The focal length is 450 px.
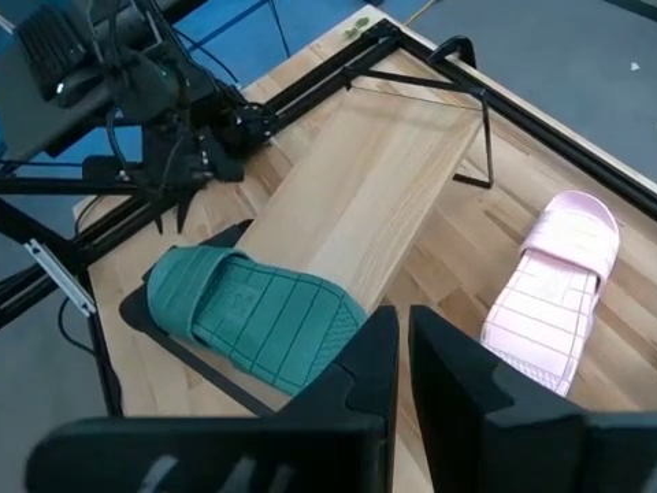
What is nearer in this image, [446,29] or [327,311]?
[327,311]

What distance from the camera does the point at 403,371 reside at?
9.7 centimetres

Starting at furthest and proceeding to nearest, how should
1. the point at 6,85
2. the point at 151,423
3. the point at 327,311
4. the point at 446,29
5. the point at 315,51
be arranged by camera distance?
the point at 446,29
the point at 6,85
the point at 315,51
the point at 327,311
the point at 151,423

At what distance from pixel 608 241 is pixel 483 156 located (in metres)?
0.237

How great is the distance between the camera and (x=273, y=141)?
2.778 feet

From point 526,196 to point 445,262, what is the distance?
0.148 metres

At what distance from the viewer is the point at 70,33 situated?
3.909 ft

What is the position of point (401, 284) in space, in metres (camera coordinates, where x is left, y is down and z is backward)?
(-0.101, 0.051, -0.604)

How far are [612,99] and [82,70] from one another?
69.80 inches

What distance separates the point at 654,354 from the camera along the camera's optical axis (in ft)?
1.465

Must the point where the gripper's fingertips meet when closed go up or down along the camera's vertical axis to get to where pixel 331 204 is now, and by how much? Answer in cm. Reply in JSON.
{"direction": "up", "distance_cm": 6.7}

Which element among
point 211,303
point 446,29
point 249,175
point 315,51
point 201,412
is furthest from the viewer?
point 446,29

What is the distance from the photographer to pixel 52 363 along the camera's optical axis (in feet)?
6.441

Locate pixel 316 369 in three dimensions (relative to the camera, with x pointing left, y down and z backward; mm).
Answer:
(9, 100, -366)

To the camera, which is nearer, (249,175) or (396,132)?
(396,132)

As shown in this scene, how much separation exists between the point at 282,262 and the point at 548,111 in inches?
63.69

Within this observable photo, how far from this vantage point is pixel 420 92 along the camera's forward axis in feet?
2.576

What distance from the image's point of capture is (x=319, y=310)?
38.7 cm

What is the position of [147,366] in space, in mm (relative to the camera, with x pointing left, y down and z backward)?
(270, 179, -687)

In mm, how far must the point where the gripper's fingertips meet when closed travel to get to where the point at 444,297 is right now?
484

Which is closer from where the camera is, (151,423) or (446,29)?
(151,423)

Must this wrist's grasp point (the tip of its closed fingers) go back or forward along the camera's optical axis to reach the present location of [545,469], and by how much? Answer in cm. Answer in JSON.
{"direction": "back", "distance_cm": 6.7}

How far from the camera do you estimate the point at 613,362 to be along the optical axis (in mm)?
458

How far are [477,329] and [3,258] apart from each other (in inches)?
107.26

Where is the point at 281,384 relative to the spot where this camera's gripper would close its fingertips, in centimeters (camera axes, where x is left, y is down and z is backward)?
(5.7, 9.4, -26.0)

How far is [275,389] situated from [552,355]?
10.74 inches

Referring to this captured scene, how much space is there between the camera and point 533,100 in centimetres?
176.5
